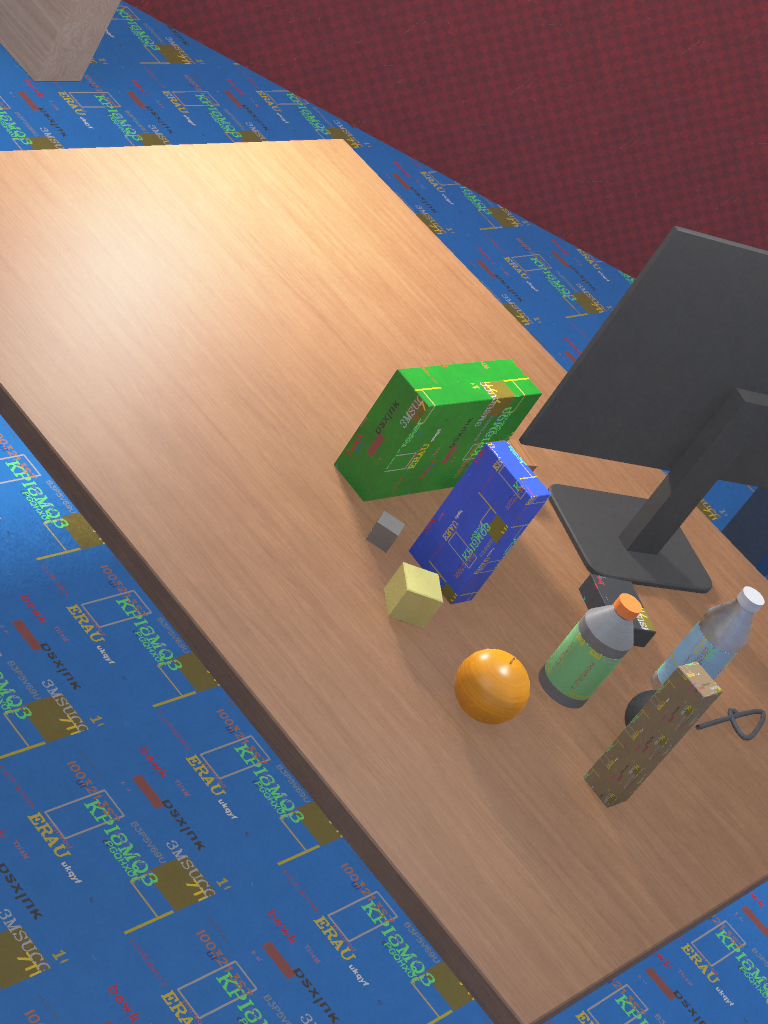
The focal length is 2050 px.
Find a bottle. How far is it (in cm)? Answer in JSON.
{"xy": [714, 637], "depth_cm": 243.4}
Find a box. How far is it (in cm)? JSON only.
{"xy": [479, 521], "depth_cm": 237.2}
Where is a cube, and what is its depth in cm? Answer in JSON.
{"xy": [413, 595], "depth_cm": 231.6}
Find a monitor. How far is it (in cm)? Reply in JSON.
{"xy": [666, 406], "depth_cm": 254.1}
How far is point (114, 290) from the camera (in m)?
2.540
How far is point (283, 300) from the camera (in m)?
2.730
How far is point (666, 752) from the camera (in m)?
2.256
